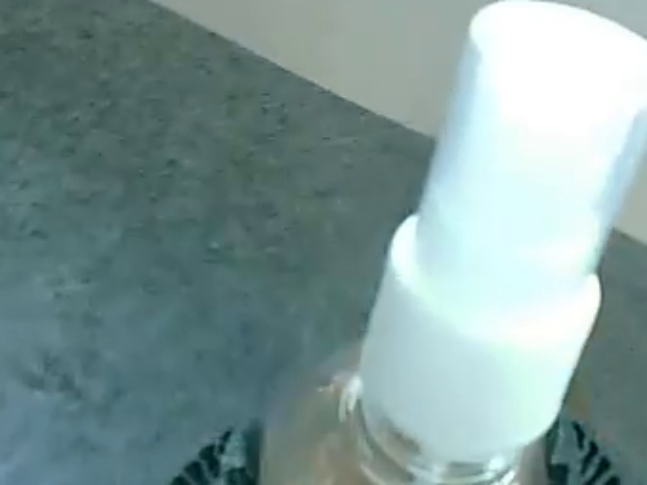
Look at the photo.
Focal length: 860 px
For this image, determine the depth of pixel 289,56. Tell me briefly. The depth is 453 mm.
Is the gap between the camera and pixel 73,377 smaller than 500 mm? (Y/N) Y
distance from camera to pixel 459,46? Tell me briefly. It's roughly 388 mm from the lens.
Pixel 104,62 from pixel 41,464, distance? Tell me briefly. Looks like 226 mm.
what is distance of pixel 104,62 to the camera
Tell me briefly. Maybe 451 mm.
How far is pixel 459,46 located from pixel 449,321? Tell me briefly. About 311 mm, straight-line.
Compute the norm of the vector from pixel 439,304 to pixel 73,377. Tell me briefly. Somewhere around 249 mm.
